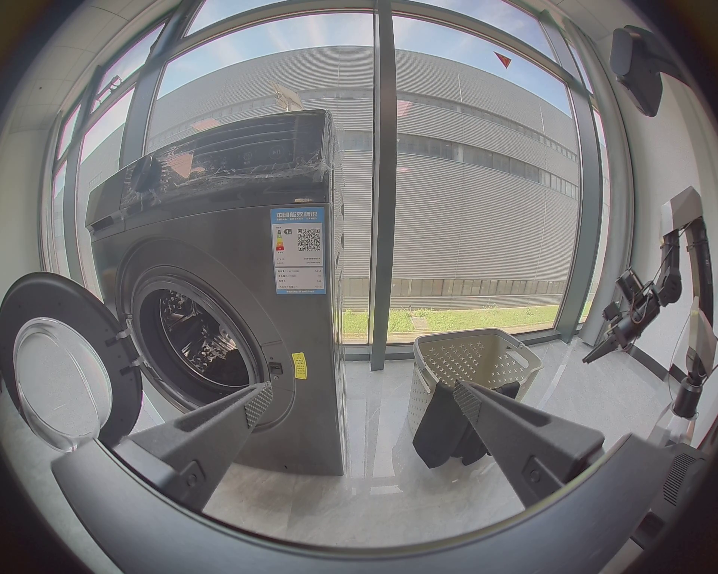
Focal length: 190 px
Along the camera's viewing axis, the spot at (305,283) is 24.7 cm out.
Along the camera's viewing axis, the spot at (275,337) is 27.6 cm out.
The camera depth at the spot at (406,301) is 99.9 cm.
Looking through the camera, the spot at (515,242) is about 90.6 cm away.
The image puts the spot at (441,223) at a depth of 86.5 cm.
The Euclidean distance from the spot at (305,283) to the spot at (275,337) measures 10.2 cm.
